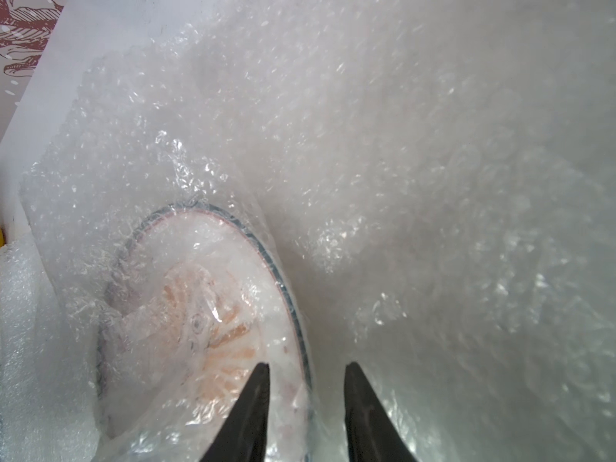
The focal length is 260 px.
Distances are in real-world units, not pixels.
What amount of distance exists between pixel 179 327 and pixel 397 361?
0.453 ft

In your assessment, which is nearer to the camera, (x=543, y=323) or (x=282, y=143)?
(x=543, y=323)

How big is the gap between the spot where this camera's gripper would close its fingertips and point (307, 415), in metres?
0.038

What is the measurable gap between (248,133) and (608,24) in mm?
152

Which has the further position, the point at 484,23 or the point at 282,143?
the point at 282,143

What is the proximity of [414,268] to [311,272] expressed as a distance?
0.160 feet

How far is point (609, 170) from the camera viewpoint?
0.263ft

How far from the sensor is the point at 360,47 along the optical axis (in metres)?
0.125

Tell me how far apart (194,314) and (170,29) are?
0.223 m

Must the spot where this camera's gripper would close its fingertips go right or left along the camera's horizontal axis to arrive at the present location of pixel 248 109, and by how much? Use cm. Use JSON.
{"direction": "left", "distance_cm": 3.7}

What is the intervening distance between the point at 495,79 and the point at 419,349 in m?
0.100

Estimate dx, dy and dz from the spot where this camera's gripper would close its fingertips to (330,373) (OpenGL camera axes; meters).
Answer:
(0.011, -0.013, -0.027)

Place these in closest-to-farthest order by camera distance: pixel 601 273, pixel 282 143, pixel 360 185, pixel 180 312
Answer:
1. pixel 601 273
2. pixel 360 185
3. pixel 282 143
4. pixel 180 312

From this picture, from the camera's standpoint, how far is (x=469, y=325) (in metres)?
0.096

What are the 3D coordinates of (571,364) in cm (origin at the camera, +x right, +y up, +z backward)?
(8.3, -3.9, -8.2)

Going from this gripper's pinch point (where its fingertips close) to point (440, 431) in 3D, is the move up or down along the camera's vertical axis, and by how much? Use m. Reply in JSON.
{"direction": "down", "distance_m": 0.021}

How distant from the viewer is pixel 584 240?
8.2 centimetres

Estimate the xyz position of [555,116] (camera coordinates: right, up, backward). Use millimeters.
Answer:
(83, 36, -87)

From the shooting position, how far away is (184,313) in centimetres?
16.9

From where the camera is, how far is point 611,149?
8.0 centimetres

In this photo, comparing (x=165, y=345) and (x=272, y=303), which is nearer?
(x=272, y=303)

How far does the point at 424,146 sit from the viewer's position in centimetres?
10.8

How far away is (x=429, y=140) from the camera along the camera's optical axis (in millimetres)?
107

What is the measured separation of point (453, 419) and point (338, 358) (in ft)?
0.155

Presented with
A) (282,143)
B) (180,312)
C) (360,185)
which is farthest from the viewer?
(180,312)

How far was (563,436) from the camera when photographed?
82mm

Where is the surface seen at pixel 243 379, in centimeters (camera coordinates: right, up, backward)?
(-3.5, -7.5, -14.1)
